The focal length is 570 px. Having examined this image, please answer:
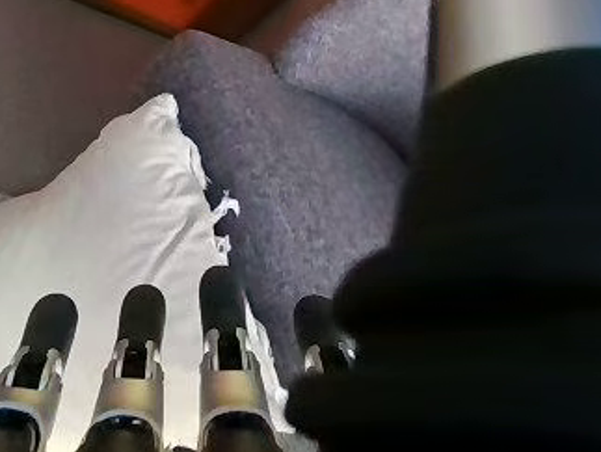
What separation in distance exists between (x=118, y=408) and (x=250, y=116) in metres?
0.66

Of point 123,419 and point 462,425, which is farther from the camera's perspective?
point 123,419

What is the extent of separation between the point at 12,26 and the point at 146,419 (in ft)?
3.67

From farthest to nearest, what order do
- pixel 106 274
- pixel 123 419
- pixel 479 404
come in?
pixel 106 274, pixel 123 419, pixel 479 404

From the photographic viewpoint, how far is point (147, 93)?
76.7 centimetres

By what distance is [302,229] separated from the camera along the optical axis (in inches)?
27.14

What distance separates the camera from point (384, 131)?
43.58 inches

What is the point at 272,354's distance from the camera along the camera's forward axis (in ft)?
2.14

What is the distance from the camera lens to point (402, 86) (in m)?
1.03

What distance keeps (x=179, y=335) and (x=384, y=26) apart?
1.915ft

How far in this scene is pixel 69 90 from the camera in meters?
1.04

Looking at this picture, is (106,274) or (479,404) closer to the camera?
(479,404)

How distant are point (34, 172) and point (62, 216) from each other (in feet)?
1.03

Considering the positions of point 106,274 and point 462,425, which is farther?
point 106,274

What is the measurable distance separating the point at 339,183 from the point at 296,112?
0.399ft

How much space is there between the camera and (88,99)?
1071 millimetres

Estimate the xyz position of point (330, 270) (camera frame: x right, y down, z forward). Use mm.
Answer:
(30, 50, 693)

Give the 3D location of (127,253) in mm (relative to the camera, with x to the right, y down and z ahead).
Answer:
(-180, 31, 579)

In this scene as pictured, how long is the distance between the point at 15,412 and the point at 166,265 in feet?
1.63

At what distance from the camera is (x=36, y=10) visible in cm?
106.9

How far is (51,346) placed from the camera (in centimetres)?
11.3

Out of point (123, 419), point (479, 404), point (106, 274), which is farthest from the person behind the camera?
point (106, 274)

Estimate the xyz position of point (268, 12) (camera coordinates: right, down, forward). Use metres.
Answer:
(-0.086, -0.603, 1.570)
